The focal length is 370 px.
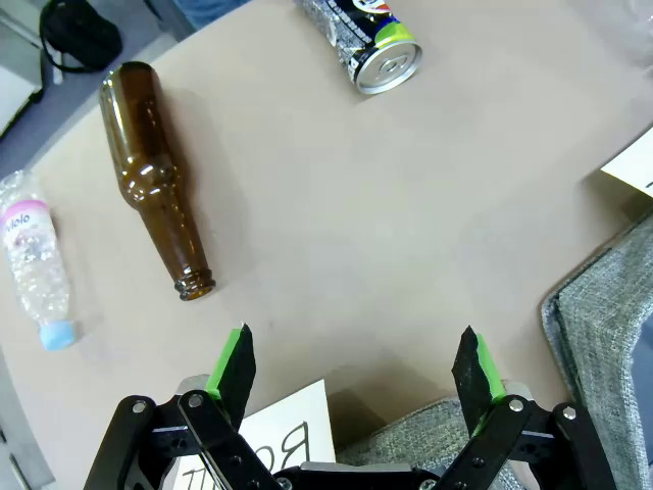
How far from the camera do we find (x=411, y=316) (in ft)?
0.772

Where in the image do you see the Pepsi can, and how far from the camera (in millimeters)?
(371, 44), 206 millimeters

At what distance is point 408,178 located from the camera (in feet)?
0.797

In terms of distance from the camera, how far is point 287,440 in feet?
0.644

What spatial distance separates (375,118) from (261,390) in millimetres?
209

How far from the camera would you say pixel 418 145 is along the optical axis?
0.799 feet

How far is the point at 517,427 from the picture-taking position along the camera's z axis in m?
0.083

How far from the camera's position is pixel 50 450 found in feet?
0.915

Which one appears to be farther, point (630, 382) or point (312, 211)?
point (312, 211)

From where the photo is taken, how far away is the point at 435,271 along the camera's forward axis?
23.5 centimetres

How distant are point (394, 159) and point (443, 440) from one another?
17.8cm

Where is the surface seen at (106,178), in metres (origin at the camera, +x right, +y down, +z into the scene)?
(-0.197, -0.065, 0.287)

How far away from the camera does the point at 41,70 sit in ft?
5.541

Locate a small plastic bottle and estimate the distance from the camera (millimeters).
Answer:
(33, 254), 261 millimeters

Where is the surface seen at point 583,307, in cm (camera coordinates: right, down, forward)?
(14.4, 3.2, 17.1)

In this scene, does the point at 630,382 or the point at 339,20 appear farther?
the point at 339,20

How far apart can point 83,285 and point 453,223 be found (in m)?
0.310

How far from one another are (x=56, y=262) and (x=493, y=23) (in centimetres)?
43.6

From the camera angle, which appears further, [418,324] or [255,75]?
[255,75]
